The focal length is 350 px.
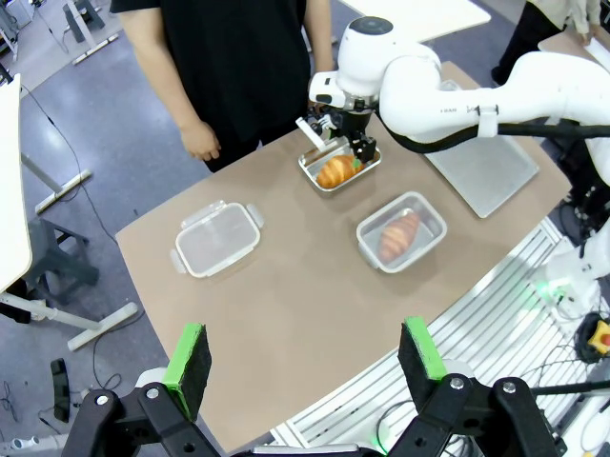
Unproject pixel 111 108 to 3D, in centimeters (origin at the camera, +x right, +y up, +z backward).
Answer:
(-140.6, 91.7, -214.0)

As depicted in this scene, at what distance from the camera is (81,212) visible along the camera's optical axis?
1.818 meters

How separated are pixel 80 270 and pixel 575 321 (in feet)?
6.857

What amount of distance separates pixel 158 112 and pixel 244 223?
5.687 ft

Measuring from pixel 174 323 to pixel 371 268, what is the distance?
18.05 inches

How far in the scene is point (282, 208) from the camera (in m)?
0.823

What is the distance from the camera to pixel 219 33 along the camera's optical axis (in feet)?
2.117

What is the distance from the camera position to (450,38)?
94.34 inches

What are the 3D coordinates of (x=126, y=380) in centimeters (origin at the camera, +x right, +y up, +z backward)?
(-88.3, -72.7, -145.0)

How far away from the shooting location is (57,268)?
4.453 ft

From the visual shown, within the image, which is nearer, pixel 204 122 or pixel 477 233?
pixel 477 233

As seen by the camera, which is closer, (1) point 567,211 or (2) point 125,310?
(2) point 125,310

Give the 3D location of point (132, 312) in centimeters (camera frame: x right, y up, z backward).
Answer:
(-85.2, -39.1, -153.4)

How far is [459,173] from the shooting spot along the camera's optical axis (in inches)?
33.73

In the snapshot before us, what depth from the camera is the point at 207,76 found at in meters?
0.726

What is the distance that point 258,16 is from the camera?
65.2 centimetres

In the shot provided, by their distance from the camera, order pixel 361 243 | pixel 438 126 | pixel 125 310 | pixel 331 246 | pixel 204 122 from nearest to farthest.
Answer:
pixel 438 126 < pixel 361 243 < pixel 331 246 < pixel 204 122 < pixel 125 310

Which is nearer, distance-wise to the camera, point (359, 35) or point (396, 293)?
point (359, 35)

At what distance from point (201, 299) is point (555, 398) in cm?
101.5

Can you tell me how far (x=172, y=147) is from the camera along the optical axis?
197.8 cm

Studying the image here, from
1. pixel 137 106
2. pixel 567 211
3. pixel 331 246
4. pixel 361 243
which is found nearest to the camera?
pixel 361 243

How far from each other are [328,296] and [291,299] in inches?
3.18

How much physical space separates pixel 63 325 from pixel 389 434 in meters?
1.749
